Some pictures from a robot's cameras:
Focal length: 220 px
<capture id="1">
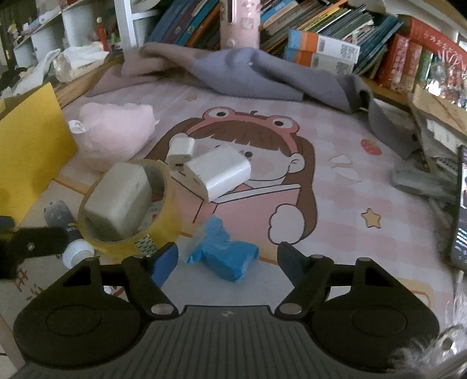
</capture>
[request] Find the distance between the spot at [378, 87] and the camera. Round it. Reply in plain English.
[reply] From the lens, the spot at [378, 87] is about 35 centimetres away.
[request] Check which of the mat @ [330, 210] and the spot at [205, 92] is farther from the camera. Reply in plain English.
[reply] Between the spot at [205, 92] and the mat @ [330, 210], the one that lies farther from the camera is the spot at [205, 92].
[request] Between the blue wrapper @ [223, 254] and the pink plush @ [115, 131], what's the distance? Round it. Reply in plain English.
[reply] In the real scene, the blue wrapper @ [223, 254] and the pink plush @ [115, 131] are separated by 17 centimetres, point to point.
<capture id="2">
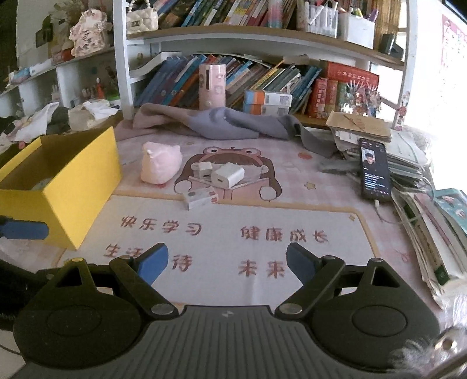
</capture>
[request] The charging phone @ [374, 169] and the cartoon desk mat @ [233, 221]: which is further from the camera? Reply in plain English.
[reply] For the charging phone @ [374, 169] versus the cartoon desk mat @ [233, 221], the deeper object is the charging phone.
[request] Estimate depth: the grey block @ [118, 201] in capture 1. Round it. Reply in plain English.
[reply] Measured from the camera, the grey block @ [118, 201] in capture 1 is 14 centimetres away.
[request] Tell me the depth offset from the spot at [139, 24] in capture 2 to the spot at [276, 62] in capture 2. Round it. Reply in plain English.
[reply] The range offset of the spot at [276, 62] in capture 2 beyond the spot at [139, 24] in capture 2 is 14 centimetres.
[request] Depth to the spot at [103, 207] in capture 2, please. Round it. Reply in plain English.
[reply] The camera is separated from the spot at [103, 207] in capture 2 by 36 centimetres.
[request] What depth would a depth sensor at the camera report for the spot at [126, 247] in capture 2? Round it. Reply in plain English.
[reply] The distance between the lens and the spot at [126, 247] in capture 2 is 30 centimetres.
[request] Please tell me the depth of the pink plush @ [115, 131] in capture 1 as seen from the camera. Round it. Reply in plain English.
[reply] The distance from the camera to the pink plush @ [115, 131] in capture 1 is 20 centimetres.
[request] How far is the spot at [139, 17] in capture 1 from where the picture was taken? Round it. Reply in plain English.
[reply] The spot at [139, 17] in capture 1 is at a depth of 40 centimetres.
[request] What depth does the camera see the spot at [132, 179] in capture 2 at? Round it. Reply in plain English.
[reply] The spot at [132, 179] in capture 2 appears at a camera distance of 43 centimetres.
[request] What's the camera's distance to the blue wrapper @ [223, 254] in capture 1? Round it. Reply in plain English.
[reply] The camera sees the blue wrapper @ [223, 254] in capture 1 at a depth of 15 centimetres.
